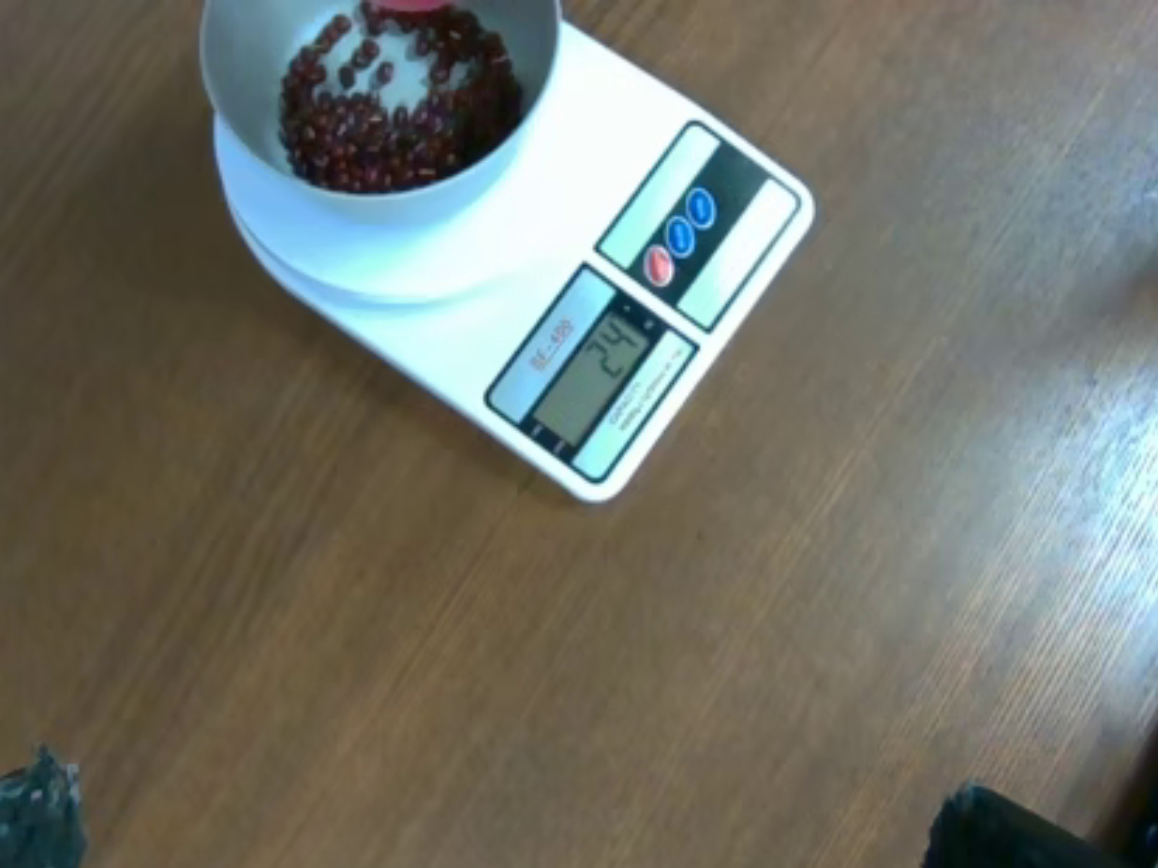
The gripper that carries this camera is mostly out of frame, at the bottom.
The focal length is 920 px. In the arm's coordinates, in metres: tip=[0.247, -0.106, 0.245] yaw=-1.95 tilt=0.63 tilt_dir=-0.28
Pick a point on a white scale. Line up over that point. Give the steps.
White scale: at (557, 304)
Where the gripper would land: (560, 709)
Error right in the picture ≈ -0.001 m
Error up in the picture ≈ 0.151 m
Picture right, in the arm's axes = (cos(yaw), sin(yaw)) = (cos(-1.95), sin(-1.95)) = (-0.370, -0.929)
Picture up, in the arm's axes = (-sin(yaw), cos(yaw)) = (0.929, -0.370)
Move = error right · picture right + error up · picture up = -0.001 · (-0.370, -0.929) + 0.151 · (0.929, -0.370) = (0.141, -0.055) m
Goal = tip + move = (0.247, -0.106) + (0.141, -0.055) = (0.388, -0.161) m
Distance to move = √(0.141² + (-0.055)²) = 0.151 m
Already lined up (within 0.02 m)? 0.151 ≥ 0.02, so no
